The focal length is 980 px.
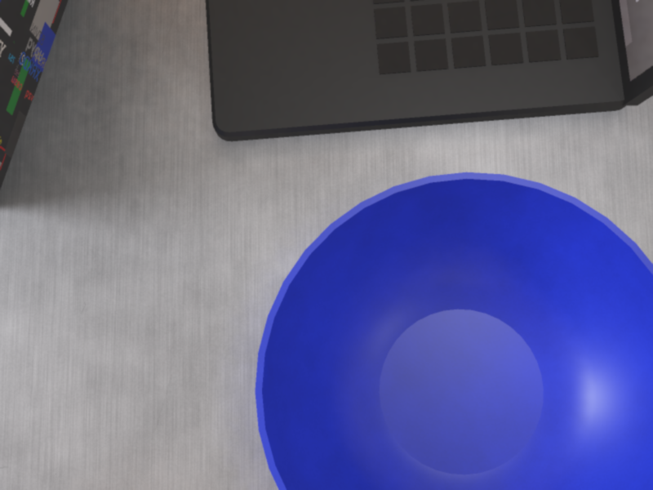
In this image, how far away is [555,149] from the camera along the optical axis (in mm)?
498

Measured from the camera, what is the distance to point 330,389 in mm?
465

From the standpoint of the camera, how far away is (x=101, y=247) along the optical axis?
1.626ft

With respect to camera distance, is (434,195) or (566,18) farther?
(566,18)

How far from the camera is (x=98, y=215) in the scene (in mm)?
499

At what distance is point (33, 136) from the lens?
0.507m

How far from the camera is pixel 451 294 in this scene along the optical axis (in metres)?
0.481

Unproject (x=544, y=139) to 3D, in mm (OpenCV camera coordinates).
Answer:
(111, -54, 499)

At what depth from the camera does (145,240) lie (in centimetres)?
49.6

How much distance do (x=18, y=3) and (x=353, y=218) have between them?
0.625ft

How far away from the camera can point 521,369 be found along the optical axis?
0.475 metres

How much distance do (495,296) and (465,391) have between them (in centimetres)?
4.9

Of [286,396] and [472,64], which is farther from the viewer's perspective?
[472,64]

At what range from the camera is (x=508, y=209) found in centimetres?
45.0

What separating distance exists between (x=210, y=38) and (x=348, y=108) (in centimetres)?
8.0

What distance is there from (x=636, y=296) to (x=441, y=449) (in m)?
0.117

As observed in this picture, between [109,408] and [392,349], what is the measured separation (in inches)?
5.60

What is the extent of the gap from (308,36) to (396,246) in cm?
12.1

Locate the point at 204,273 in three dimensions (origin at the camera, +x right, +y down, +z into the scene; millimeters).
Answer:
(-62, 15, 492)

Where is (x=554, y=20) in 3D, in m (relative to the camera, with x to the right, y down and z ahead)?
(0.116, -0.114, 0.497)

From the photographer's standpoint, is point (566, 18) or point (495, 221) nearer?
point (495, 221)
